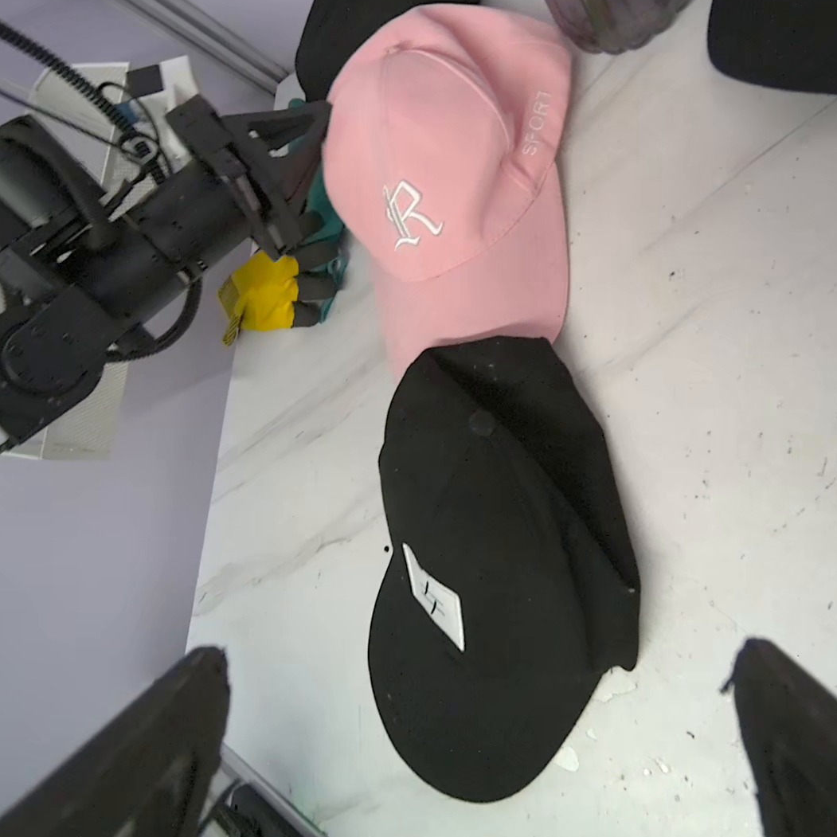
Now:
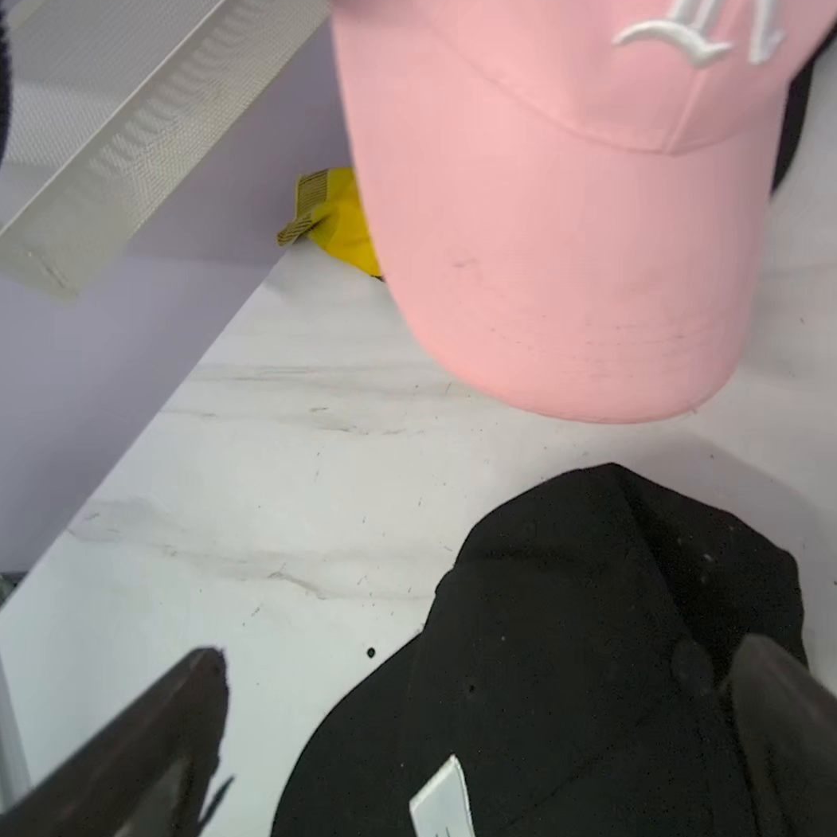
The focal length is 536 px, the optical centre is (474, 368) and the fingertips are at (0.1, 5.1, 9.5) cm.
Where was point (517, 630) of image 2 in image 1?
[406, 465]
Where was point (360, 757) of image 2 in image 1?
[395, 603]
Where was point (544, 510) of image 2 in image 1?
[400, 398]
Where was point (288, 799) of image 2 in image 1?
[370, 652]
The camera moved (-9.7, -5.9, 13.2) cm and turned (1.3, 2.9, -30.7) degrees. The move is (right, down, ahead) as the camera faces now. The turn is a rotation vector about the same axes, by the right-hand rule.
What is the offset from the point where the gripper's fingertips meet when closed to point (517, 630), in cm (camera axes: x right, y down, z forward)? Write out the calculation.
Same point in image 1: (406, 465)
Lens distortion: small
Without the rotation = (406, 465) rotated by (-1.3, -2.9, 30.7) degrees = (335, 422)
Shift in y = 422 - 630 = -208 px
Pixels from centre = 422 - 368 = 54 px
Depth = (focal length · move down - pixels from centre · move ahead) / shift = (536 · (-5.9) - 54 · 13.2) / (-208) = (-3162.4 - 712.8) / (-208) = -3875.2 / (-208) = 18.6 cm
Right of the camera ≈ 1.5 cm
Down from the camera ≈ 8.5 cm
Offset = (right, down, depth) - fingertips = (1.5, 8.5, 18.6) - (0.1, 5.1, 9.5) = (1.4, 3.4, 9.1) cm
Between the fingers? no
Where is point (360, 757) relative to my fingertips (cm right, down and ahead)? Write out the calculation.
Same point in image 1: (395, 603)
Lens distortion: small
Without the rotation = (395, 603) rotated by (-1.3, -2.9, 30.7) degrees = (252, 538)
Shift in y = 538 - 757 = -219 px
Pixels from centre = 538 - 368 = 170 px
Depth = (focal length · move down - pixels from centre · move ahead) / shift = (536 · (-5.9) - 170 · 13.2) / (-219) = (-3162.4 - 2244) / (-219) = -5406.4 / (-219) = 24.7 cm
Right of the camera ≈ -5.3 cm
Down from the camera ≈ 16.8 cm
Offset = (right, down, depth) - fingertips = (-5.3, 16.8, 24.7) - (0.1, 5.1, 9.5) = (-5.4, 11.7, 15.2) cm
Between the fingers? no
